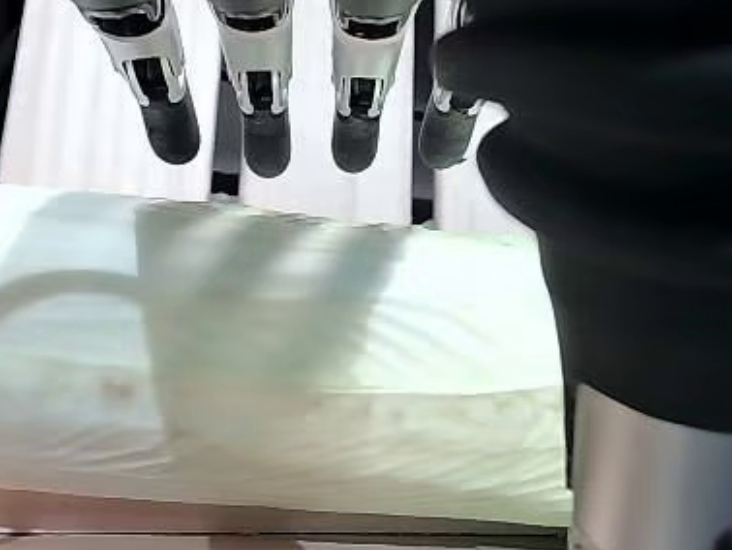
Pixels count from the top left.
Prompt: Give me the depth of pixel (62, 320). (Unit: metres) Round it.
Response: 0.12 metres

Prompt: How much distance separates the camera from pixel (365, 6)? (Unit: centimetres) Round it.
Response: 13 centimetres

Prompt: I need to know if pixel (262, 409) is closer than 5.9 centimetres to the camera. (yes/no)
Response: No

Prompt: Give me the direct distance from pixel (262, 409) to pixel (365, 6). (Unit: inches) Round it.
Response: 3 inches

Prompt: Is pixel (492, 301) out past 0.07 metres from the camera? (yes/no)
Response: Yes

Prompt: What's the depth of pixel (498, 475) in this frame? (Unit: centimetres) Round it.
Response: 14 centimetres

